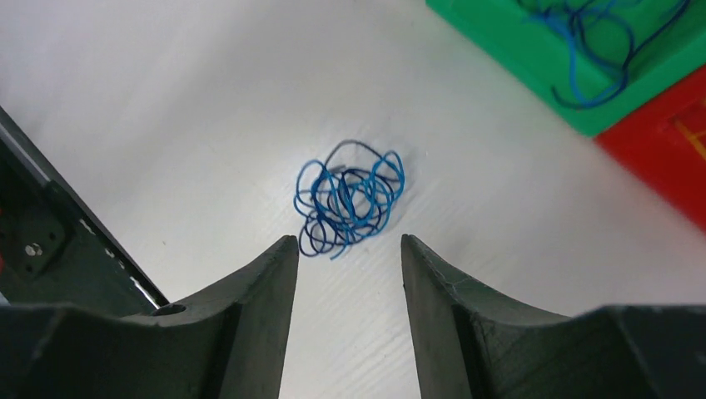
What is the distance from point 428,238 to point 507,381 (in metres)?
0.186

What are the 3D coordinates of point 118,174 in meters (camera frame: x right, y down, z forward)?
(-0.193, -0.022, 0.297)

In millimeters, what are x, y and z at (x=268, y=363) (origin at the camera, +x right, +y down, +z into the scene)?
(-23, 46, 100)

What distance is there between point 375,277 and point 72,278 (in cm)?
26.7

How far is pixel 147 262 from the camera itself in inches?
11.61

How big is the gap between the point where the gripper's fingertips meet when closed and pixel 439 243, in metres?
0.109

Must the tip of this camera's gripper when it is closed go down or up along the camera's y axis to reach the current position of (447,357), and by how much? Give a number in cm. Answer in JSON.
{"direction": "down", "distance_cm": 1.9}

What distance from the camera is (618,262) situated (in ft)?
0.707

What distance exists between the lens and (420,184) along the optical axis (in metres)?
0.240

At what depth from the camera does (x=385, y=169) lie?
0.802 ft

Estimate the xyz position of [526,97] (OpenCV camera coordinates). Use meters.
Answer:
(0.109, -0.064, 0.222)

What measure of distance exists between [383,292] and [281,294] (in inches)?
5.65

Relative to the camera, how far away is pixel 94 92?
29.7 centimetres

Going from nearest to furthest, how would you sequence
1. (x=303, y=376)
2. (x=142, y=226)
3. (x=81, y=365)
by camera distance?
1. (x=81, y=365)
2. (x=303, y=376)
3. (x=142, y=226)

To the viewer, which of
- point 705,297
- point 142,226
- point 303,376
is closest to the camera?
point 705,297

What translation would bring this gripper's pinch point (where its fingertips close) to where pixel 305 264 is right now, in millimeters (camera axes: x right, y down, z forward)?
(-32, 30, 113)

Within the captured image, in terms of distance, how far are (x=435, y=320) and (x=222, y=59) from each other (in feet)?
0.827

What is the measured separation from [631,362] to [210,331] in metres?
0.057

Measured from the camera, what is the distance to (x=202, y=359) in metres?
0.058

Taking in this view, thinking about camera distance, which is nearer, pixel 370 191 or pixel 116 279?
pixel 370 191

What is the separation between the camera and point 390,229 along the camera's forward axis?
246mm

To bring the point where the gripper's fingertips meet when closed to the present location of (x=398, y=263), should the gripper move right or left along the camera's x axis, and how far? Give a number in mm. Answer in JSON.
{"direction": "right", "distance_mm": 34}

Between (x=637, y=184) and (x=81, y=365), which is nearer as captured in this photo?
(x=81, y=365)

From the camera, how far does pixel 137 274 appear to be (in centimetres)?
30.0

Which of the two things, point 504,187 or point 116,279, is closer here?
point 504,187

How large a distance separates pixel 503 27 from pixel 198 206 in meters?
0.240

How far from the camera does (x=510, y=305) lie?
77 millimetres
